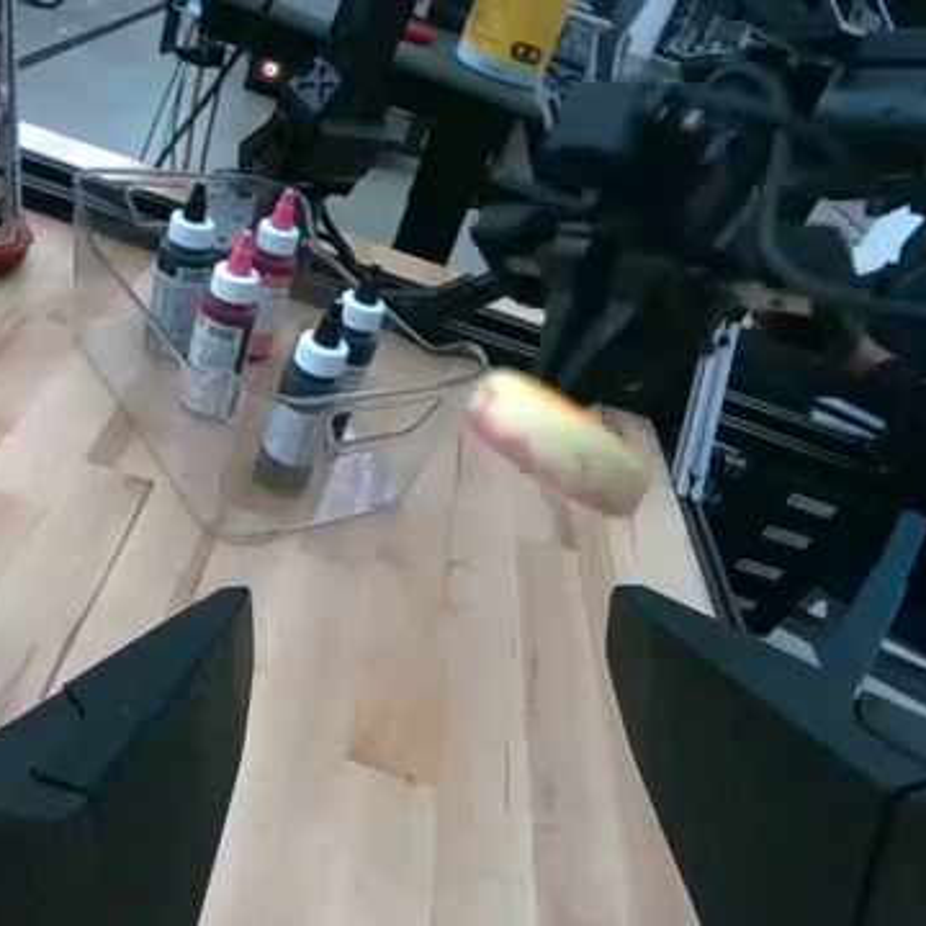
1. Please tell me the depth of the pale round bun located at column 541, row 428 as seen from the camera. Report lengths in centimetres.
32.1 cm
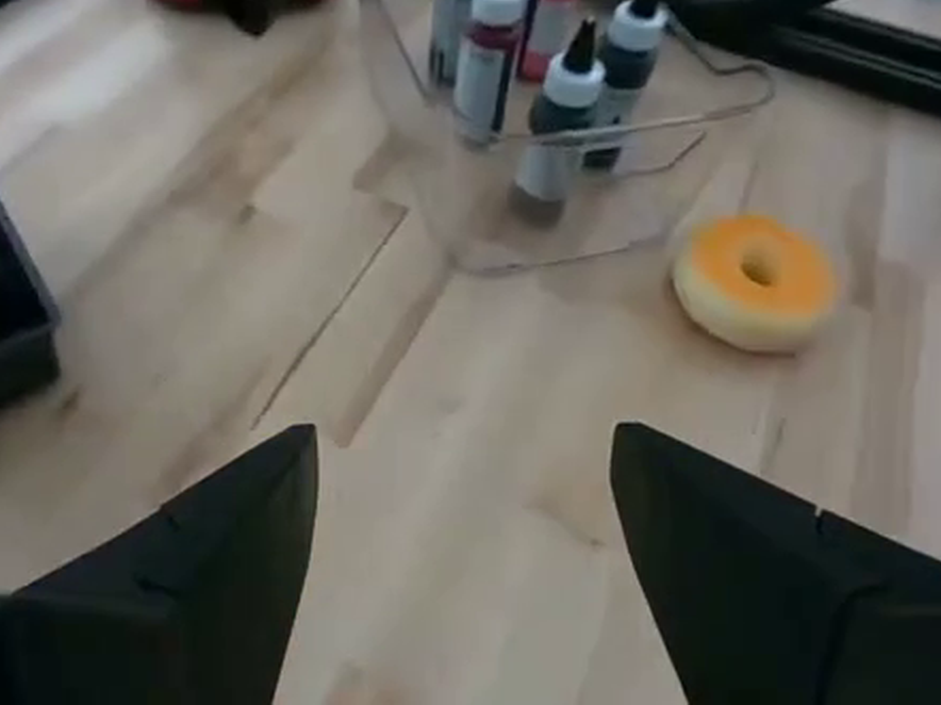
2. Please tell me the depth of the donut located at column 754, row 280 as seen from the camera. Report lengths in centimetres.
38.0 cm
